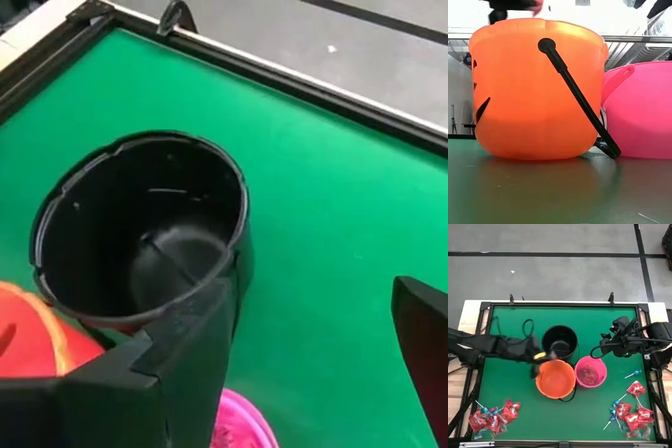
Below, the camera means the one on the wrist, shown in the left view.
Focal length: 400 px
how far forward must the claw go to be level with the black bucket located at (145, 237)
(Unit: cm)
Approx. 31.4 centimetres.
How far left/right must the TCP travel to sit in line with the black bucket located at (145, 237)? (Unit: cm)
Left 16.1 centimetres.
